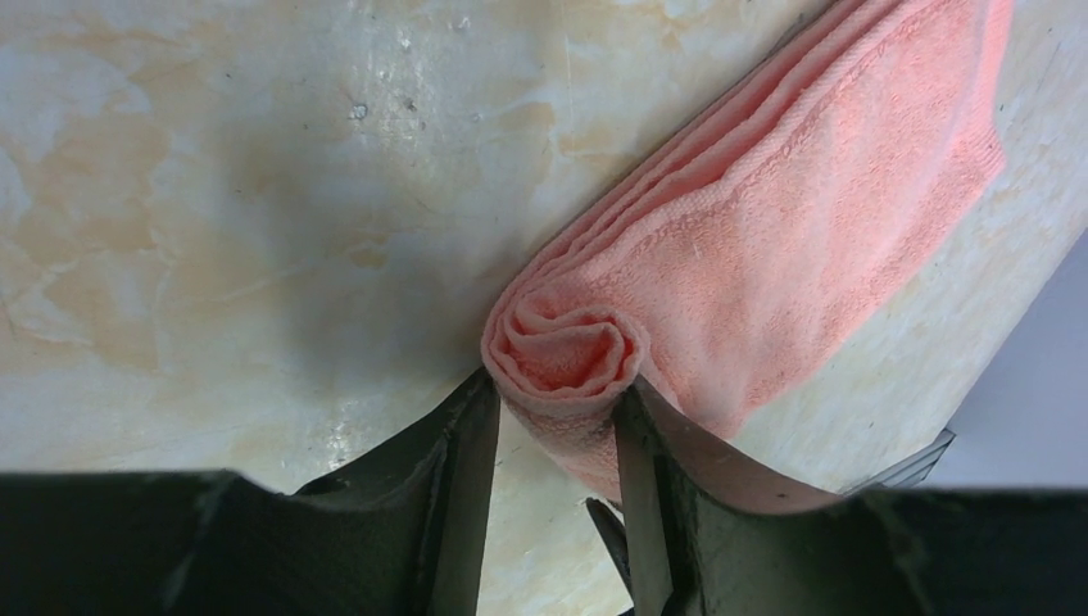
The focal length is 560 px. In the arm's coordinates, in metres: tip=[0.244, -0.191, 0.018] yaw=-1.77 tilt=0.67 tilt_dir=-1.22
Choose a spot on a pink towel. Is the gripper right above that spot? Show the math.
Pink towel: at (705, 288)
Going straight down, the gripper lands at: (553, 379)
Offset right in the image ≈ 0.047 m
Offset up in the image ≈ 0.018 m
Image right, in the arm's axes = (cos(yaw), sin(yaw)) = (cos(-1.77), sin(-1.77)) = (-0.198, -0.980)
Image up, in the arm's axes = (-sin(yaw), cos(yaw)) = (0.980, -0.198)
Move = offset right × image right + offset up × image up = 0.047 × (-0.198, -0.980) + 0.018 × (0.980, -0.198) = (0.008, -0.050) m
Target = tip + move = (0.244, -0.191) + (0.008, -0.050) = (0.252, -0.241) m
Distance to move = √(0.008² + (-0.050)²) = 0.051 m
Lined up (within 0.02 m)? 0.051 ≥ 0.02, so no
